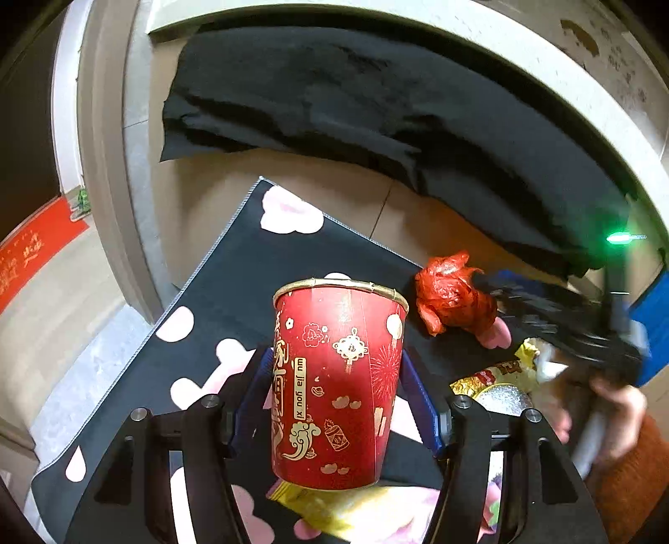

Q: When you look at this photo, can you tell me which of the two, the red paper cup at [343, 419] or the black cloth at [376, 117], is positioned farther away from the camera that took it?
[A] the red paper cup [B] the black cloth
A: [B] the black cloth
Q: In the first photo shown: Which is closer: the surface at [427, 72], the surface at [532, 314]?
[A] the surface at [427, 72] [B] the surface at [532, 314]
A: [B] the surface at [532, 314]
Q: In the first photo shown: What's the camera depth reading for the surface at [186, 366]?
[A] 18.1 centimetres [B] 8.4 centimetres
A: [A] 18.1 centimetres
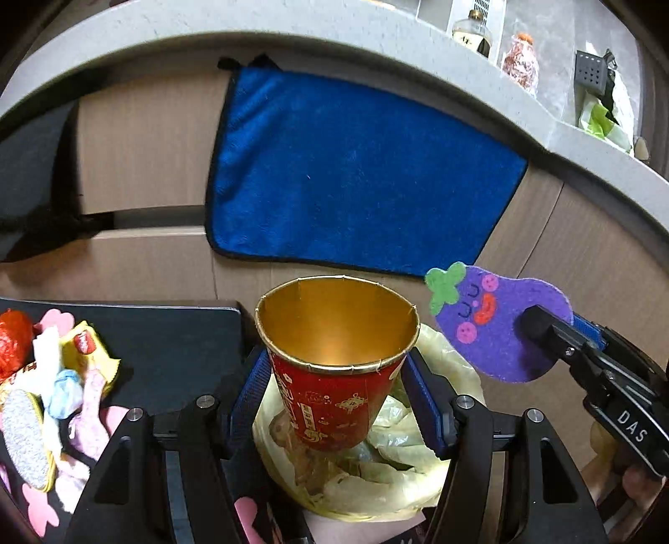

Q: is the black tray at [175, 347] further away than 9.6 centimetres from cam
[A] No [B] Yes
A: [B] Yes
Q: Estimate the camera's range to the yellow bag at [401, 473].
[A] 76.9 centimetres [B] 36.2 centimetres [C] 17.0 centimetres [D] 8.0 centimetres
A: [C] 17.0 centimetres
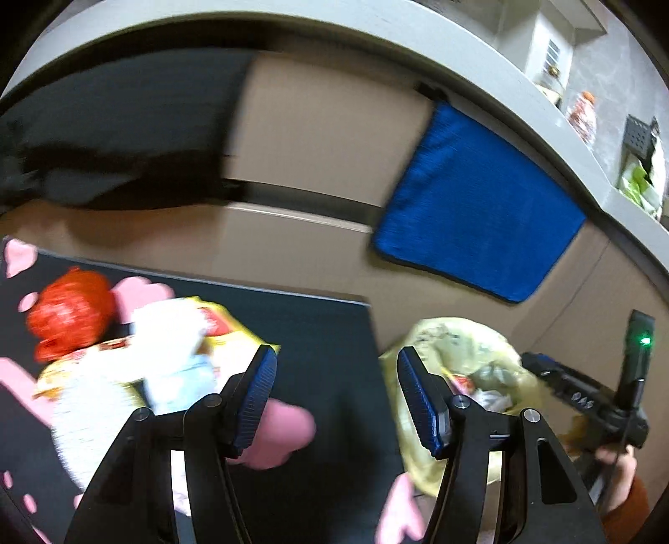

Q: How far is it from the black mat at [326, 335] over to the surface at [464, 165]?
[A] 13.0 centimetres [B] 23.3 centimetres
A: [B] 23.3 centimetres
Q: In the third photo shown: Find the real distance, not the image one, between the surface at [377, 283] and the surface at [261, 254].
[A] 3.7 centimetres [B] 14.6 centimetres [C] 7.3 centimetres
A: [B] 14.6 centimetres
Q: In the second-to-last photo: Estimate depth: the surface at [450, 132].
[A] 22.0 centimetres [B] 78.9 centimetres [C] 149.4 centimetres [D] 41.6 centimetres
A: [A] 22.0 centimetres
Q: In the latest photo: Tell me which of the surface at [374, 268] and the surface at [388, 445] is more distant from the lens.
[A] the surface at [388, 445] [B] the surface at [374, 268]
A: [B] the surface at [374, 268]
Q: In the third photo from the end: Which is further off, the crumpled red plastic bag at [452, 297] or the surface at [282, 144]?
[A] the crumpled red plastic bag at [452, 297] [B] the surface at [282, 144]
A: [B] the surface at [282, 144]
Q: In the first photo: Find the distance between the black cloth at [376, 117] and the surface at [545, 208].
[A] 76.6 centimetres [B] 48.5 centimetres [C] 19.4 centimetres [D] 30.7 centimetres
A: [C] 19.4 centimetres
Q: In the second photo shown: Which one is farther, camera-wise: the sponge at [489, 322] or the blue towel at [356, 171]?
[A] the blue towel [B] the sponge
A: [A] the blue towel
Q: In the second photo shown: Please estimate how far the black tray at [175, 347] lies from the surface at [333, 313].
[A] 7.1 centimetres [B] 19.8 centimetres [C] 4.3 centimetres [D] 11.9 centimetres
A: [B] 19.8 centimetres
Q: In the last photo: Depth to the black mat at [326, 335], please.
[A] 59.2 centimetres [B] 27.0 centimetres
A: [B] 27.0 centimetres
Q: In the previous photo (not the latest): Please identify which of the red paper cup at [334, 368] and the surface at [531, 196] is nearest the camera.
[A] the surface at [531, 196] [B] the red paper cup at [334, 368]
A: [B] the red paper cup at [334, 368]
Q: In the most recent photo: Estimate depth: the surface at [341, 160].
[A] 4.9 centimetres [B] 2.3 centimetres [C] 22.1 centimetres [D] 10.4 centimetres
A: [C] 22.1 centimetres
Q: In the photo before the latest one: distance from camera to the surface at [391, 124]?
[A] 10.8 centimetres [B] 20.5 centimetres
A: [B] 20.5 centimetres
